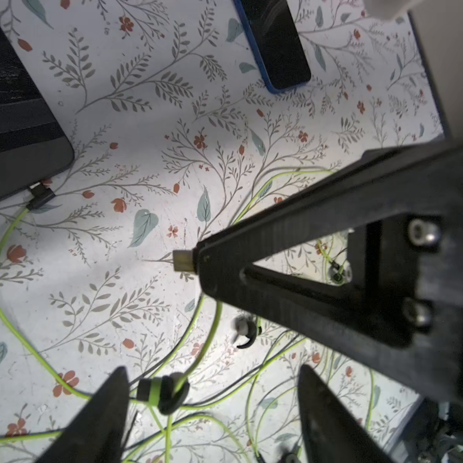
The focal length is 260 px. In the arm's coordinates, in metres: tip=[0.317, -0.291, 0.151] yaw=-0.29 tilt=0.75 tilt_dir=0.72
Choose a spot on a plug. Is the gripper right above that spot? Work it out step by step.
Plug: at (183, 262)
Going straight down, the gripper lands at: (139, 320)
Gap right in the image ≈ -0.012 m, ignoring height (the point only appears right of the landing spot because of the viewpoint)
Gap up in the image ≈ 0.039 m
Image right, in the arm's axes = (cos(yaw), sin(yaw)) = (cos(-0.29), sin(-0.29)) = (0.958, -0.286)
Image up, in the arm's axes = (-sin(yaw), cos(yaw)) = (0.286, 0.958)
Move = gap right × image right + gap up × image up = -0.012 × (0.958, -0.286) + 0.039 × (0.286, 0.958) = (0.000, 0.041) m
Target = tip + move = (0.317, -0.291) + (0.000, 0.041) = (0.317, -0.250) m
Length of the move = √(0.000² + 0.041²) = 0.041 m
Lined up (within 0.02 m)? 0.041 ≥ 0.02, so no
